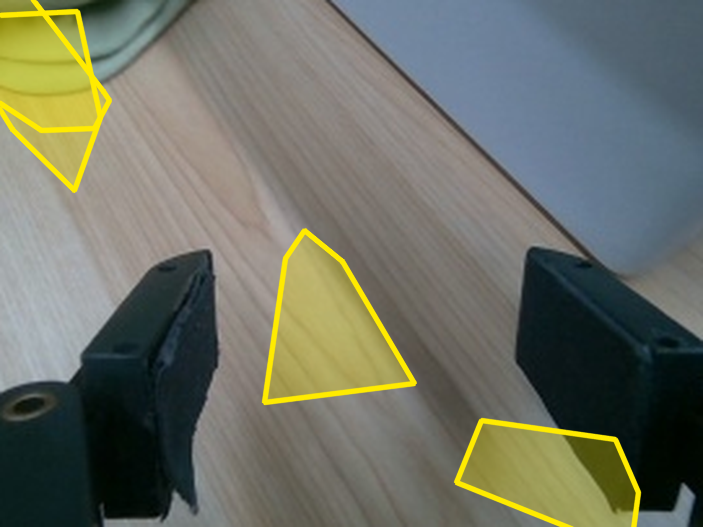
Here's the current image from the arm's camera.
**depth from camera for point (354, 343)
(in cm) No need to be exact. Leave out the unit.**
13

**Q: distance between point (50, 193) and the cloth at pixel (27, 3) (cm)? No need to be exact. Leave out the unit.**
6

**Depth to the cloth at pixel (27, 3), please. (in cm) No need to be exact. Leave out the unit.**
15

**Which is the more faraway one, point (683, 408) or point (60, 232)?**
point (60, 232)

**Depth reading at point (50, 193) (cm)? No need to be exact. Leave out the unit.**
14

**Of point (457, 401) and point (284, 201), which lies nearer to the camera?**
point (457, 401)

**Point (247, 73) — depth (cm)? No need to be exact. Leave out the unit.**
16

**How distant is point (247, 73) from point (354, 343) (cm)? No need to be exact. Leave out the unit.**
9

